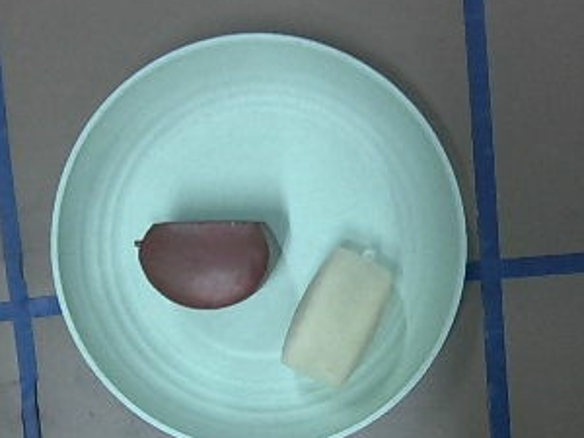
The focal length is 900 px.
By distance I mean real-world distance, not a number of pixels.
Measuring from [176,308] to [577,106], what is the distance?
199mm

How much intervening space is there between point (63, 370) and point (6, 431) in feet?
0.13

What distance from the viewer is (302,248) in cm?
40.3

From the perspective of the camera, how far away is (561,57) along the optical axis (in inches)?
15.59

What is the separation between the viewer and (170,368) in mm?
408

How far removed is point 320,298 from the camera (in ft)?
1.32

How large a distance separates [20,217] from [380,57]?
0.18 m

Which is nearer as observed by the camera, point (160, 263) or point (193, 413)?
point (160, 263)

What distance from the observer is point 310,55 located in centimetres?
38.8

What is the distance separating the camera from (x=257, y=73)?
399 mm

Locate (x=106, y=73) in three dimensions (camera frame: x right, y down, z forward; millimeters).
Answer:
(-83, -65, 411)

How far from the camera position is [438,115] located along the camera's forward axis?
400 mm

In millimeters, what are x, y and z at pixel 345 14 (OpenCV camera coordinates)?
(24, -89, 402)

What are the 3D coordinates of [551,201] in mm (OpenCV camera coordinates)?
(115, -8, 398)

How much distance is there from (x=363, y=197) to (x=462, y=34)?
0.08 m

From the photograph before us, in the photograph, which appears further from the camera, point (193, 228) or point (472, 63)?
point (472, 63)

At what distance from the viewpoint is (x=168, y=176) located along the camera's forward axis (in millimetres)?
406

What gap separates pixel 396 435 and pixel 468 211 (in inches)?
4.23

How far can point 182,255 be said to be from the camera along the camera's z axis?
0.37 meters

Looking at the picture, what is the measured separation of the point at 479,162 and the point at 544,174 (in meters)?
0.03

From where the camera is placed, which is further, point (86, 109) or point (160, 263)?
point (86, 109)
